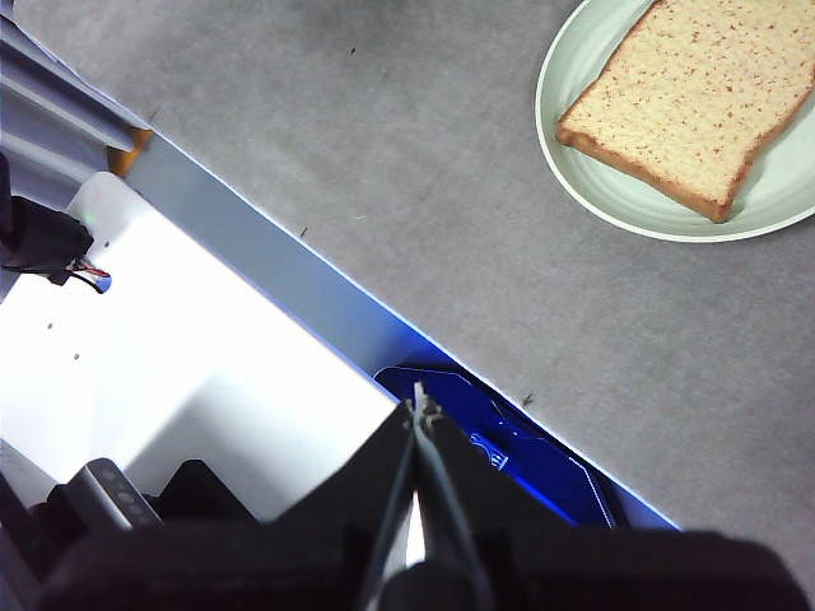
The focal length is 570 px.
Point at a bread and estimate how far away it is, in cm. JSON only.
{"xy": [708, 77], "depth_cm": 34.3}
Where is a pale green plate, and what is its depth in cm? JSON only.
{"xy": [777, 197], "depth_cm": 33.1}
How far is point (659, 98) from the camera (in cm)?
35.0
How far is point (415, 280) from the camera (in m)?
0.41
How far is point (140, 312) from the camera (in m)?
0.50
